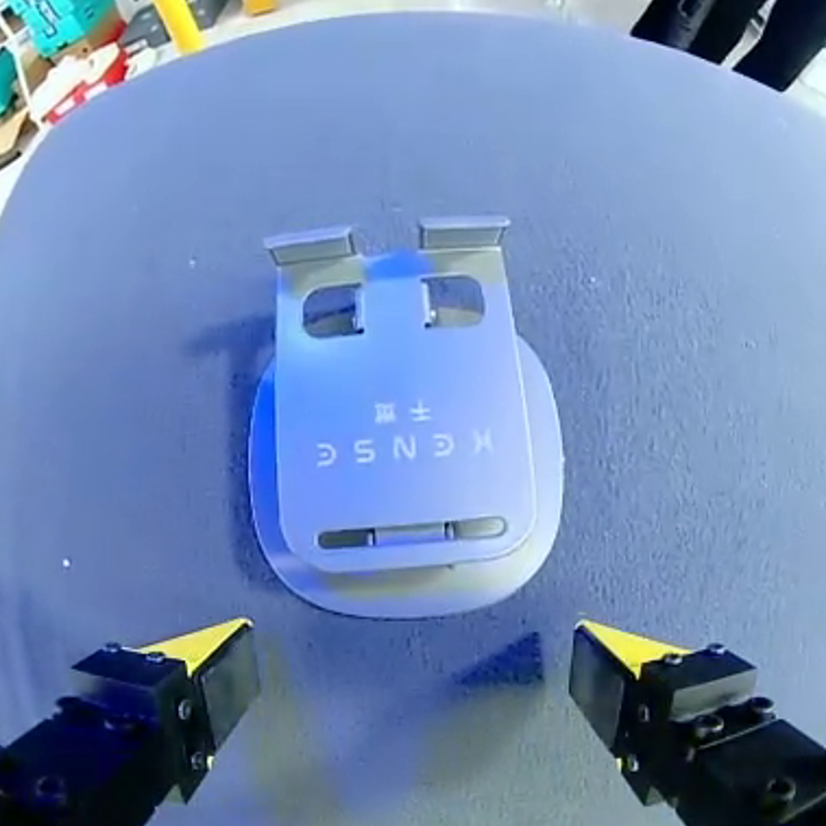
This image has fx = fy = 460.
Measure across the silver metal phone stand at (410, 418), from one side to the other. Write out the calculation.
Actual span ≈ 8.4 cm
Edges: (251, 418), (559, 418)
Span in the image = 559 - 251 = 308 px
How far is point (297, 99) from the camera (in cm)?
13.7
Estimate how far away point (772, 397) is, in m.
0.122
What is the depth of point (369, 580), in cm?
11.6
